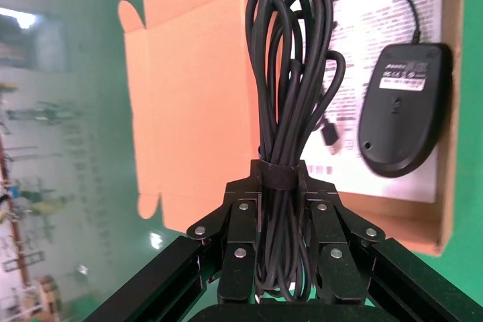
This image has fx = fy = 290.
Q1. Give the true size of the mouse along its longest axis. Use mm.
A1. 107 millimeters

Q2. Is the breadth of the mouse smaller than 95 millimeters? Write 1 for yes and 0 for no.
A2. 1

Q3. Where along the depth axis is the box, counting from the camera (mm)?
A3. 251 millimeters

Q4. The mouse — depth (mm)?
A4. 232 millimeters

